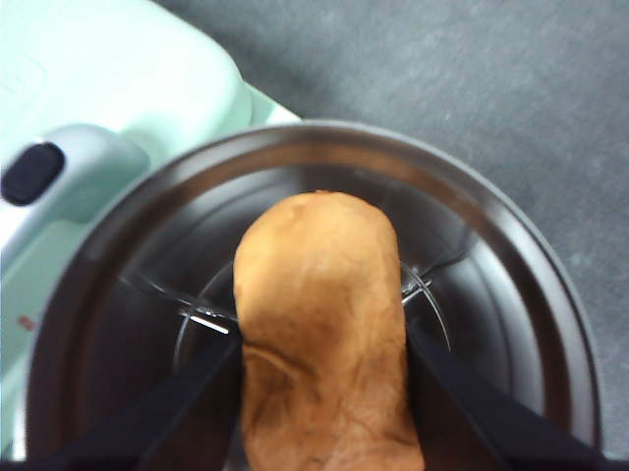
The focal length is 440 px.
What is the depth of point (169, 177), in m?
0.13
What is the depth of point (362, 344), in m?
0.11
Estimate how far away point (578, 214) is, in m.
0.27
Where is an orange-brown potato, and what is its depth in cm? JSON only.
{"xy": [317, 262], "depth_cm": 11.5}
